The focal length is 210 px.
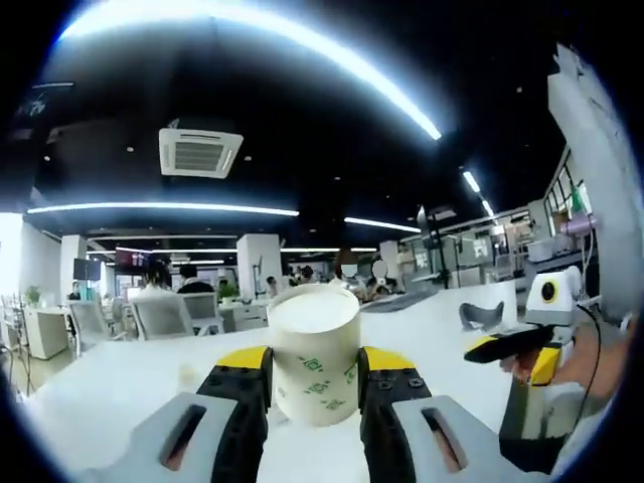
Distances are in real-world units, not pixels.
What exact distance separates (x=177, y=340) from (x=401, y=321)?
1.069 metres

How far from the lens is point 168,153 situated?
1.681 metres

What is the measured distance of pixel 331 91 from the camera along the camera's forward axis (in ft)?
5.401

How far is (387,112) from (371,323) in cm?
222.5

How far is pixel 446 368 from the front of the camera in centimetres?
35.6

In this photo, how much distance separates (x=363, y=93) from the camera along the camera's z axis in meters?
1.678

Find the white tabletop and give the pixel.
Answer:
[101, 387]

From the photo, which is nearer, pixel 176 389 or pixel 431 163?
pixel 176 389

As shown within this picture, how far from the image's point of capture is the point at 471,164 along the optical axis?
9.433 feet

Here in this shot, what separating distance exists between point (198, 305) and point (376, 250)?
4.725m

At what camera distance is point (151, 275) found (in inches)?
41.74

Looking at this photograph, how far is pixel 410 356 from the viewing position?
47.4 cm

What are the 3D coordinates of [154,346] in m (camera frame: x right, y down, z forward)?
(-0.730, 0.415, 0.657)

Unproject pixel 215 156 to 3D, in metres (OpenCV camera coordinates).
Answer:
(-1.189, -1.091, 2.046)

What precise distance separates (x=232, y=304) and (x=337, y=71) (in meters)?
2.917

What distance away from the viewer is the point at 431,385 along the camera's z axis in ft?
1.019

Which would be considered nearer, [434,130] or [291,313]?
[291,313]

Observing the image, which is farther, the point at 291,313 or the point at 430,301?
the point at 430,301
